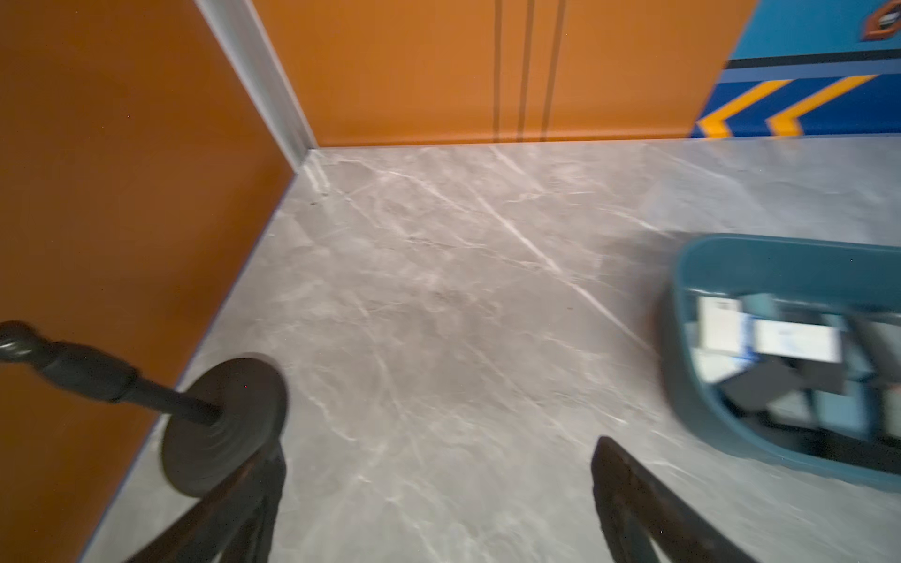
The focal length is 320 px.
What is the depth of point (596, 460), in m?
0.092
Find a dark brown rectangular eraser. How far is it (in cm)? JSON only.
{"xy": [767, 380], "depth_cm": 24.2}
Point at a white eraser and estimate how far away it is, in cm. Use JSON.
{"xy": [780, 338], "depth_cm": 24.6}
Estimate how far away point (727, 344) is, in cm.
25.0
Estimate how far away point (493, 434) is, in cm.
26.7
